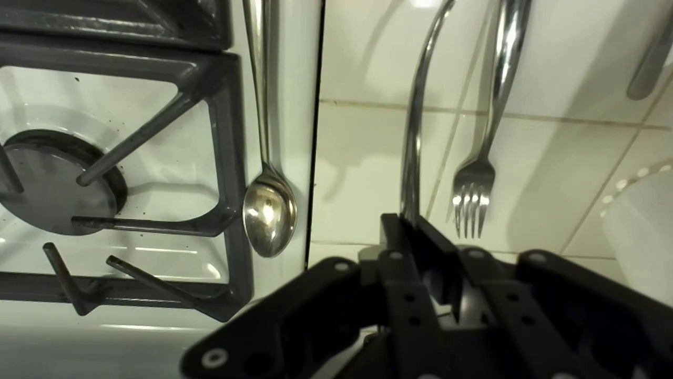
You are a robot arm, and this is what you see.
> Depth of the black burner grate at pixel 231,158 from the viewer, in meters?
About 0.24 meters
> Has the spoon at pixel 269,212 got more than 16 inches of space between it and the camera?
No
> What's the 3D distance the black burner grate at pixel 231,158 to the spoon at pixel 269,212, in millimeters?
About 43 millimeters
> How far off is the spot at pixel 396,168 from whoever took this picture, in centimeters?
About 24 centimeters
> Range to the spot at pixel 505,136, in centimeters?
About 23 centimeters
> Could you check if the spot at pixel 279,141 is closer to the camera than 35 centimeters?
Yes
